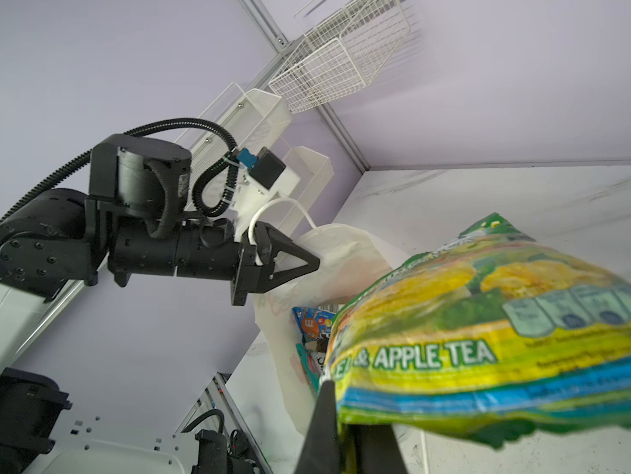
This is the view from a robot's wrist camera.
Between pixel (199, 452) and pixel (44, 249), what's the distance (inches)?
14.8 inches

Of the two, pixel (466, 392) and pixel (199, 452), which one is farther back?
Pixel (199, 452)

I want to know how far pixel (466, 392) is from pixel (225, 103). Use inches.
31.0 inches

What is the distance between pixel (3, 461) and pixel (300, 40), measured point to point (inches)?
31.9 inches

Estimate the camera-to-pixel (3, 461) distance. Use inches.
13.6 inches

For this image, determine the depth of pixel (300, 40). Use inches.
27.9 inches

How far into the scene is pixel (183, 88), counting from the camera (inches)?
27.2 inches

